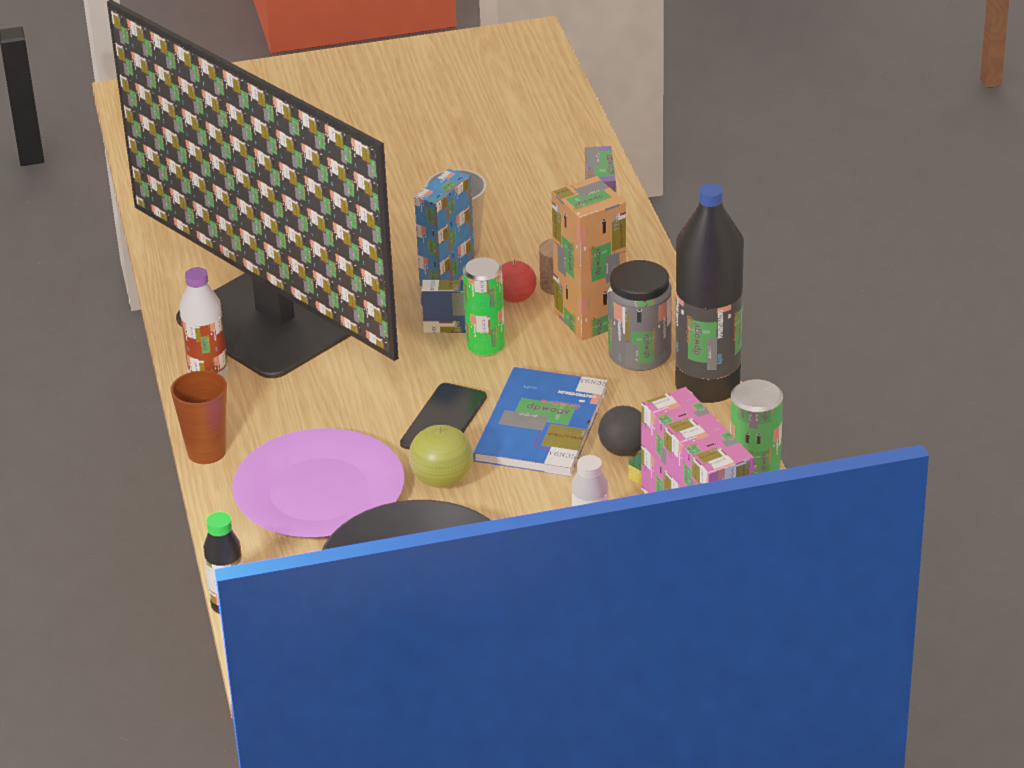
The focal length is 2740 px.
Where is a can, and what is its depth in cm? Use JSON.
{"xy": [484, 306], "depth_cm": 371.0}
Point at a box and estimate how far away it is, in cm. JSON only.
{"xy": [444, 227], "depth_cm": 377.7}
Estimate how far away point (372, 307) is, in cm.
361.3
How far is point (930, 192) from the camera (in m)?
5.15
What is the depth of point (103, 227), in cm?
514.2
